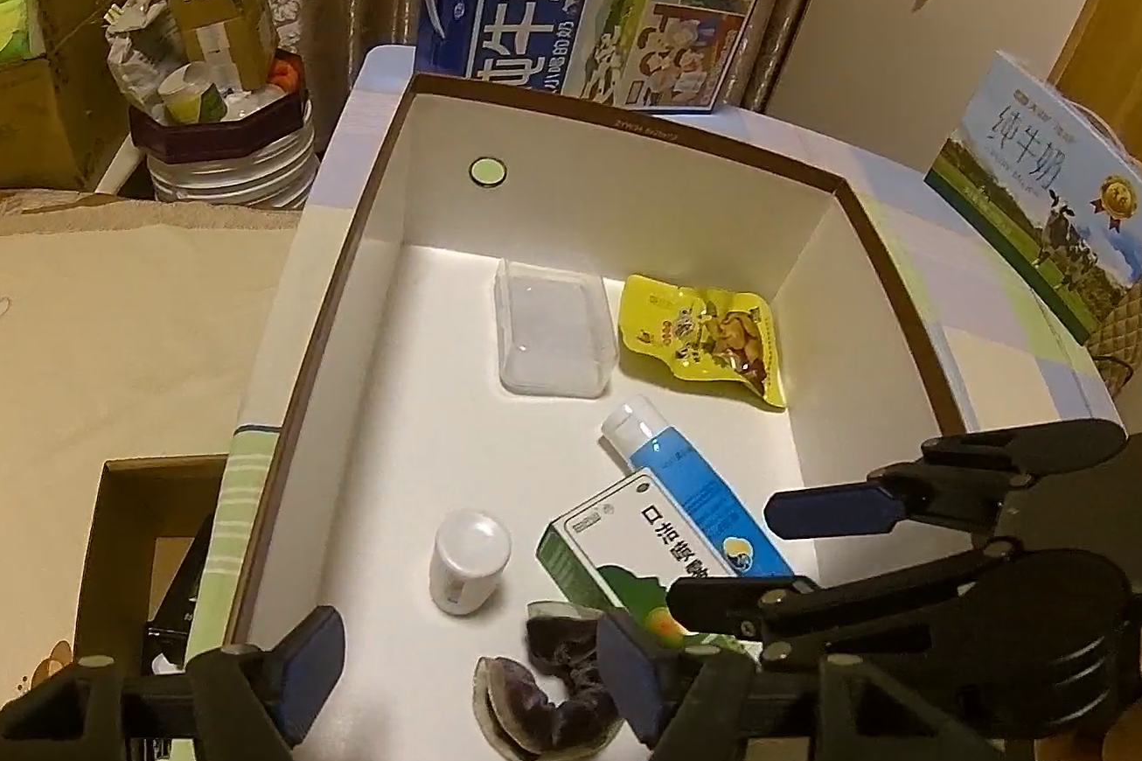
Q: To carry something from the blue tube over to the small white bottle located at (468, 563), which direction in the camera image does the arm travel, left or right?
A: left
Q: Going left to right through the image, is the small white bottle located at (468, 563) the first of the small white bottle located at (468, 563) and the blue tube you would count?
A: yes
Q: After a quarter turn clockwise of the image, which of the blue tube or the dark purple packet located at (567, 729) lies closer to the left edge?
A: the dark purple packet
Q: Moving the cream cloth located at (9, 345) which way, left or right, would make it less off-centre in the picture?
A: right
